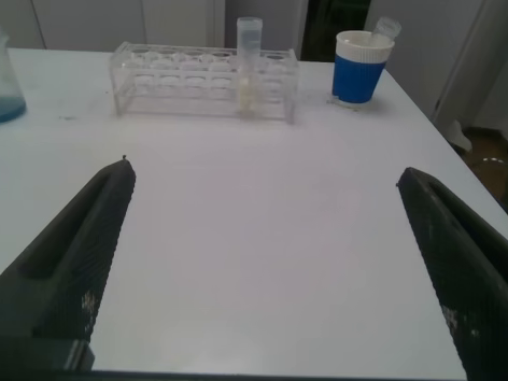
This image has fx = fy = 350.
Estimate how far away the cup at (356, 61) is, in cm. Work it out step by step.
Physical size ~ 10.7 cm
Endpoints: (339, 103), (368, 32)
Size in pixels = sqrt((368 - 339)**2 + (103 - 32)**2) = 77 px
Depth = focal length * physical size / size in pixels = 350 * 10.7 / 77 = 48.6 cm
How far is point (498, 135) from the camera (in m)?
1.821
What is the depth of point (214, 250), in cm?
29.2
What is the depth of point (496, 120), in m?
1.786
